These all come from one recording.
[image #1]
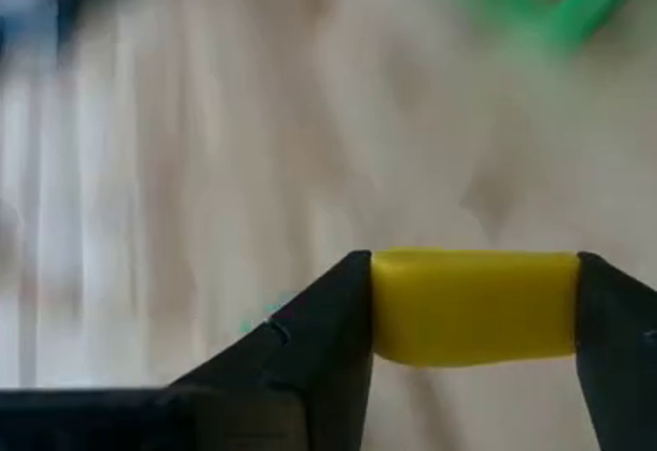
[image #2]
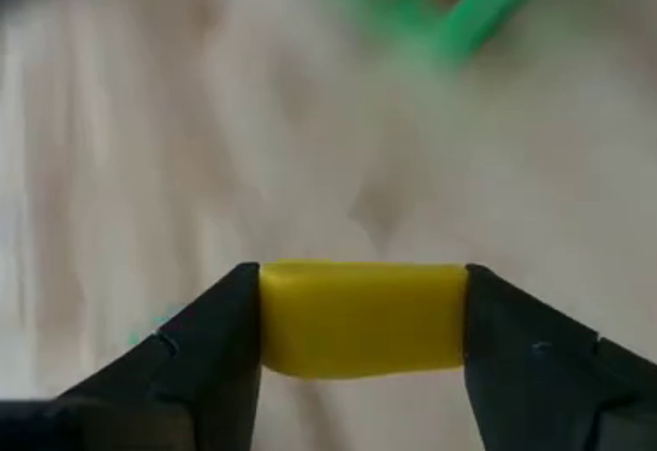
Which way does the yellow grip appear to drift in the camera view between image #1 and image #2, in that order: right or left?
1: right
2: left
2
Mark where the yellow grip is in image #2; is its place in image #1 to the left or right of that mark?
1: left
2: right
2
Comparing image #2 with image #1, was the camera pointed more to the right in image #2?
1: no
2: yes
2
